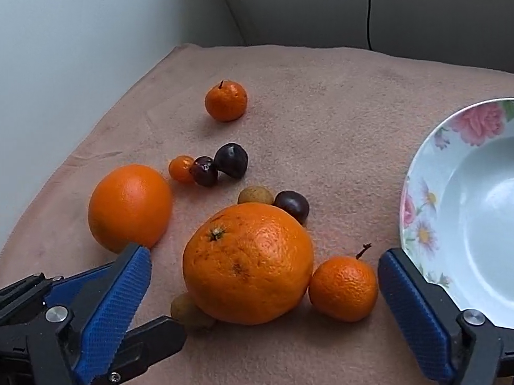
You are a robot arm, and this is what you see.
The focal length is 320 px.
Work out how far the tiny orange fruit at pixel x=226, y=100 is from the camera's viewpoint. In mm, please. 293
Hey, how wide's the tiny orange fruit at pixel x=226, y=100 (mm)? 41
